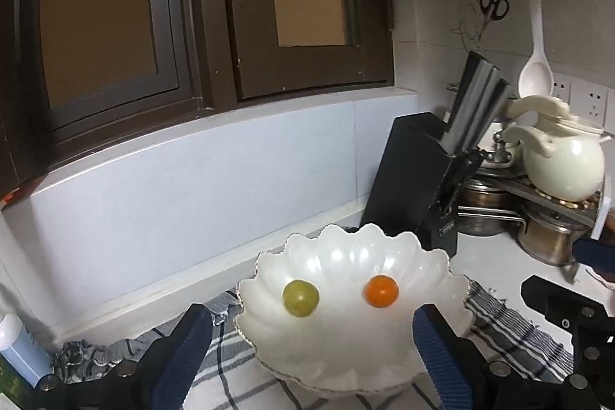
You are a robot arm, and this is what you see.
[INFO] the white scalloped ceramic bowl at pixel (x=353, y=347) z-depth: 35 cm.
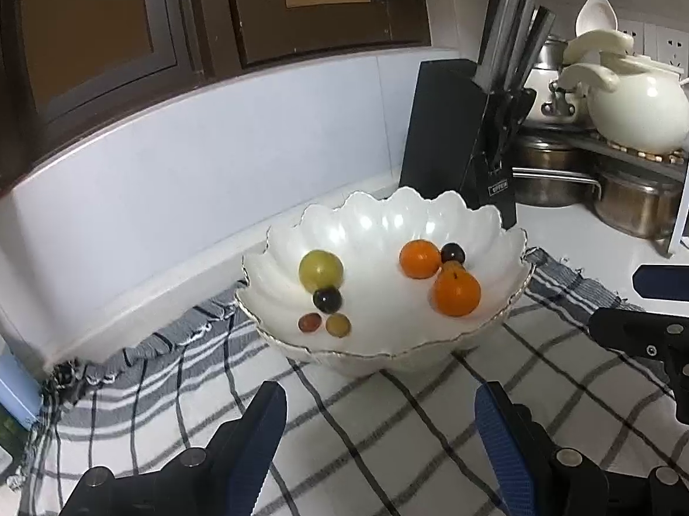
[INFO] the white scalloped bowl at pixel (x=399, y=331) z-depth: 34 cm.
